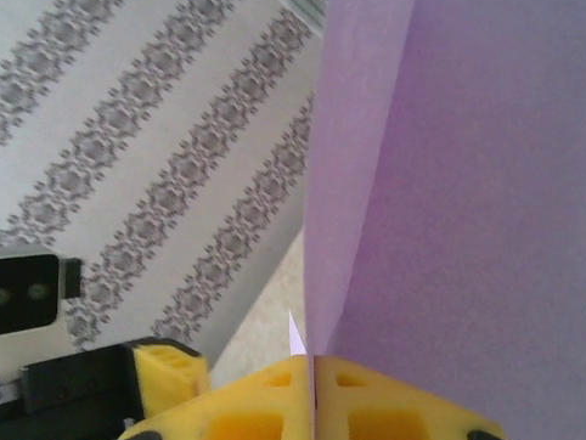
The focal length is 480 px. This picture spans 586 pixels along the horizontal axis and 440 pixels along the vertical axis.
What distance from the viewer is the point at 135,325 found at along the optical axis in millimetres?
779

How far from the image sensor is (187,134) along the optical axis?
2.607 feet

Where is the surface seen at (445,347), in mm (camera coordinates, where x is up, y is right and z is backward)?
(-41, 50, -155)

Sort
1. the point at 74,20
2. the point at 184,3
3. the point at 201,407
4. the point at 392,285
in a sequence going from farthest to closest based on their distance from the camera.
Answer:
1. the point at 184,3
2. the point at 74,20
3. the point at 392,285
4. the point at 201,407

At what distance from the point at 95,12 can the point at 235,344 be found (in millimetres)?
556

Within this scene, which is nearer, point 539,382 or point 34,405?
point 539,382

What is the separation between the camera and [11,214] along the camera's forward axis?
706 mm

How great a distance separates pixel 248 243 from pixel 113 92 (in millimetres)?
328

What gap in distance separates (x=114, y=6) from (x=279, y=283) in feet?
1.656

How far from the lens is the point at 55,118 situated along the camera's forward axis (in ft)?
2.363

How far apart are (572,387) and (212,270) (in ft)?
2.301

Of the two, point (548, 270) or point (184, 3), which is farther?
point (184, 3)

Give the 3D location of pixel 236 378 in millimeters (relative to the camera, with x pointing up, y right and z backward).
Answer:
(-221, -79, -678)

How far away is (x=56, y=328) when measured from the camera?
0.890ft

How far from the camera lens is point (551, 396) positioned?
15.8 centimetres

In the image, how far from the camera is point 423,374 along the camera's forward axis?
152 mm

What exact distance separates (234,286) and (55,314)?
1.870 feet

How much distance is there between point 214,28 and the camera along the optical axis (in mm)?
801

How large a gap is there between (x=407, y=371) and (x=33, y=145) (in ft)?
2.353

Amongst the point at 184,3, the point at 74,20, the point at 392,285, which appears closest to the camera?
the point at 392,285

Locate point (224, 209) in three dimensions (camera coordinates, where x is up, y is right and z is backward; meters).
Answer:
(0.018, -0.117, -0.823)

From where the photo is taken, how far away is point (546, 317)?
0.161 meters

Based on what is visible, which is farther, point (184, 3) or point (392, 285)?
point (184, 3)
